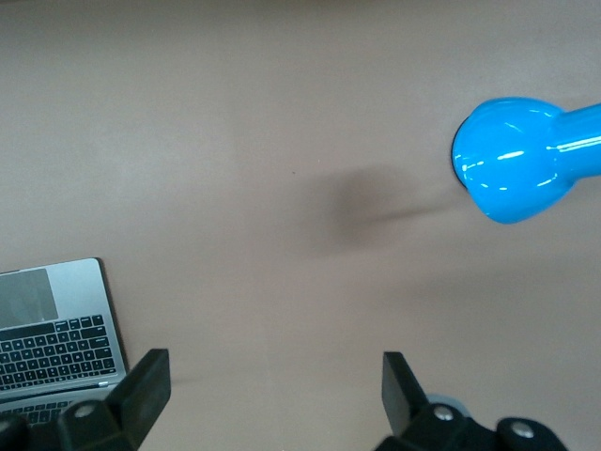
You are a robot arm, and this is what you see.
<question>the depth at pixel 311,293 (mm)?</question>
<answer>579 mm.</answer>
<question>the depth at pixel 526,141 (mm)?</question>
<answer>302 mm.</answer>
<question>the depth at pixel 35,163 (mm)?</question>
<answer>559 mm.</answer>
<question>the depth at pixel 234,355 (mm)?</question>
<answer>593 mm.</answer>
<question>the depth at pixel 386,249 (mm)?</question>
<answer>569 mm.</answer>
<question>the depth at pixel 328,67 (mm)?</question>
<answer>537 mm.</answer>
